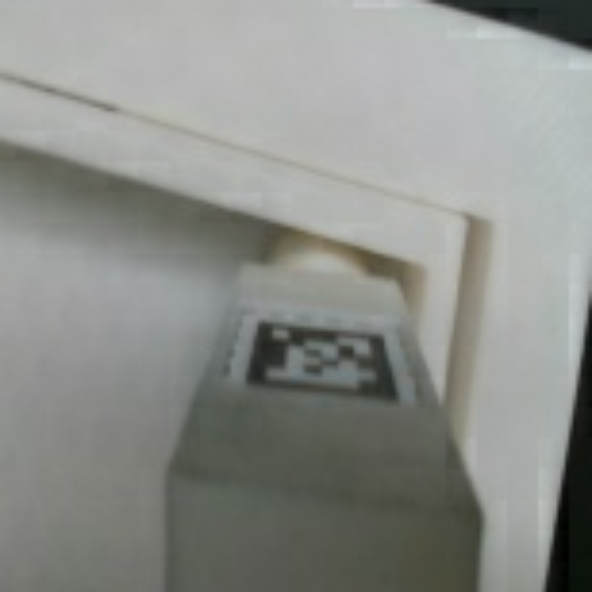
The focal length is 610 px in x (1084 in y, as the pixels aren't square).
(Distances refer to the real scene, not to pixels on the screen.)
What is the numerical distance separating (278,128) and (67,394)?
74 mm

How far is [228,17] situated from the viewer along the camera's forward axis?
0.115 meters

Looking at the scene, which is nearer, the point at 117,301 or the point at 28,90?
the point at 28,90

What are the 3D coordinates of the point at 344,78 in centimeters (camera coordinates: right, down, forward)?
(0.9, -2.3, 11.6)

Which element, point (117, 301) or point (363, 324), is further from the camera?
point (117, 301)

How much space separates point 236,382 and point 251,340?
0.48 inches

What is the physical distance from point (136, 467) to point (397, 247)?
0.078 meters

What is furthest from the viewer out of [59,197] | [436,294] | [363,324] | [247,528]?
[59,197]

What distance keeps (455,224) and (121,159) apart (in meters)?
0.065

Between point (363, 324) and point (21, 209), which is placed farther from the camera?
point (21, 209)

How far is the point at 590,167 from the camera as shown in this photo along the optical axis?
115 millimetres

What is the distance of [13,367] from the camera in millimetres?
155

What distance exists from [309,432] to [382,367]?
1.7 cm

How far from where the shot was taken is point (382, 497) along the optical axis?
2.38 inches

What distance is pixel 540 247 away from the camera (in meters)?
0.117

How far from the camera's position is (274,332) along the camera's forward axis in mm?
94

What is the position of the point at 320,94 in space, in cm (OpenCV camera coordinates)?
(0.5, -2.2, 11.6)

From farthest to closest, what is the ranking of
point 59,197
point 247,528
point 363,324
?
point 59,197 → point 363,324 → point 247,528

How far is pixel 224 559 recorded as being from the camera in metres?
0.060

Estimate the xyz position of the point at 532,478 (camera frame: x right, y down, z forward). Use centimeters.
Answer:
(4.8, 2.1, 12.2)

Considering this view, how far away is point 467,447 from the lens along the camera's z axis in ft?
0.400

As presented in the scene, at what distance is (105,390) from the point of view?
15.4 centimetres
